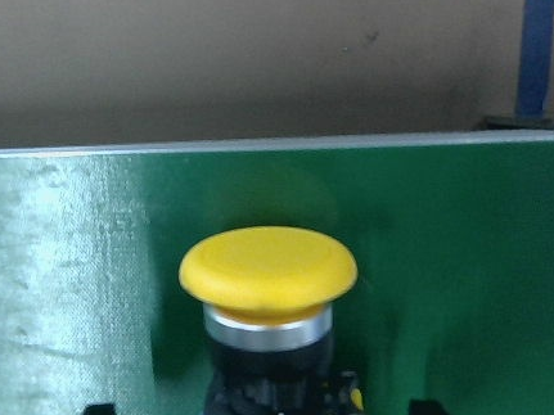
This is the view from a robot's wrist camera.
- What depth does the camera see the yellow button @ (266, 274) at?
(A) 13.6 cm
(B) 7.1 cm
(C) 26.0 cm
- (A) 13.6 cm
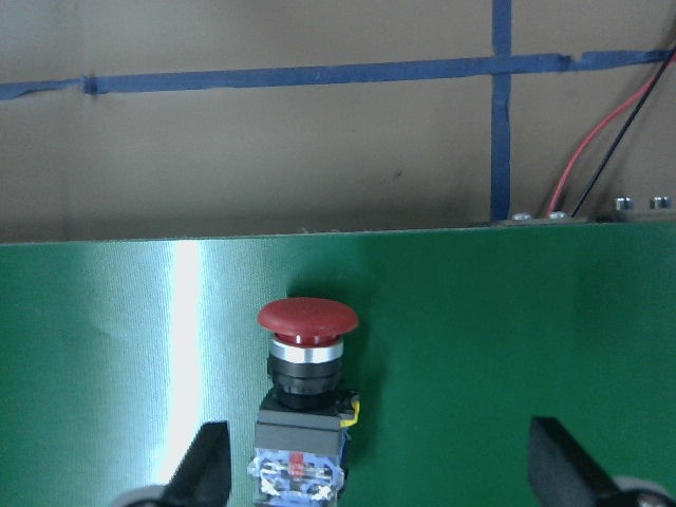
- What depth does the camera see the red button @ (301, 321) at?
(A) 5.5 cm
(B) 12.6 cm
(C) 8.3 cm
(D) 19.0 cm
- (D) 19.0 cm
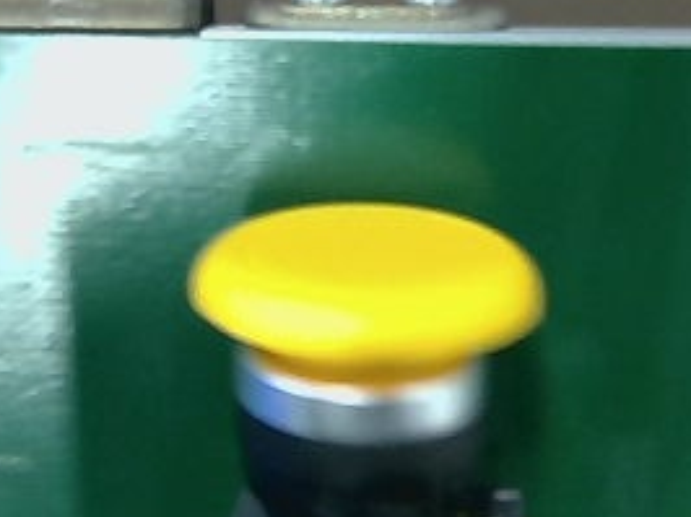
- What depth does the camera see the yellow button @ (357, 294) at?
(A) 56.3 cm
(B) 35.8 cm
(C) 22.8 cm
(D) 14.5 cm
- (D) 14.5 cm
